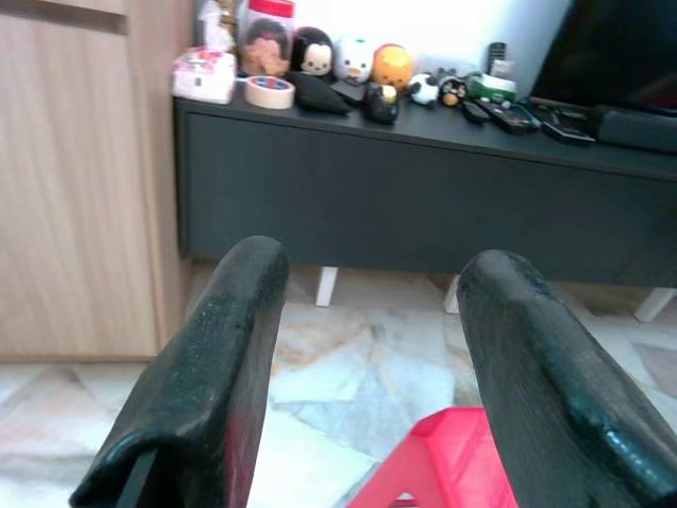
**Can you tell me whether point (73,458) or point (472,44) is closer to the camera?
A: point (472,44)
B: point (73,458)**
B

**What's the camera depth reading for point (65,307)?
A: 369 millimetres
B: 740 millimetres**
B

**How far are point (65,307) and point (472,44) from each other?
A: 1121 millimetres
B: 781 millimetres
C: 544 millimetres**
A

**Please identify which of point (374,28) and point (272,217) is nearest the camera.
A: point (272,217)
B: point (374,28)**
A

